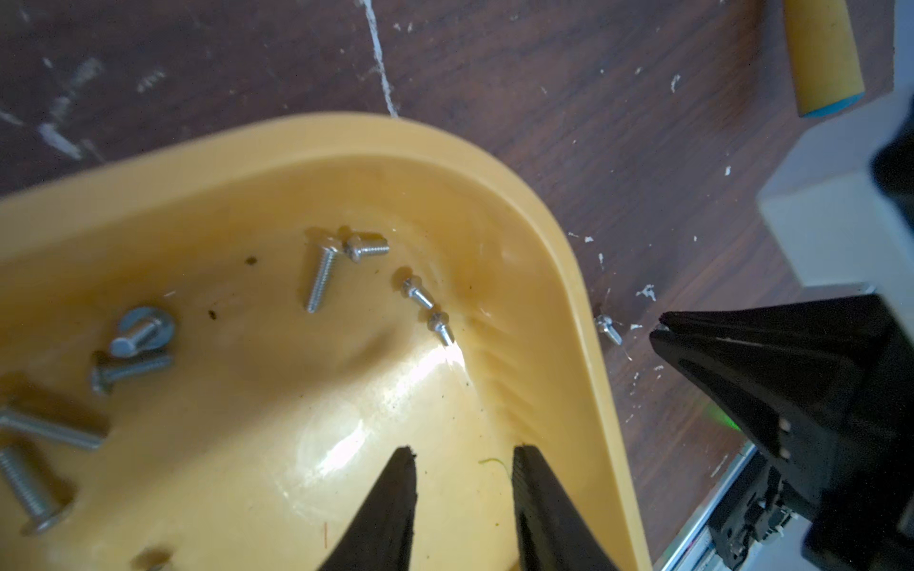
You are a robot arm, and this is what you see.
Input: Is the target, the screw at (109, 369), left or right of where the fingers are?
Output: Left!
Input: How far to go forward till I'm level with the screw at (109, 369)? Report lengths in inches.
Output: Roughly 0.2 inches.
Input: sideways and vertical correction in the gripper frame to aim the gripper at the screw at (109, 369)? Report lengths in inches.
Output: Left: 3.8 inches, up: 1.1 inches.
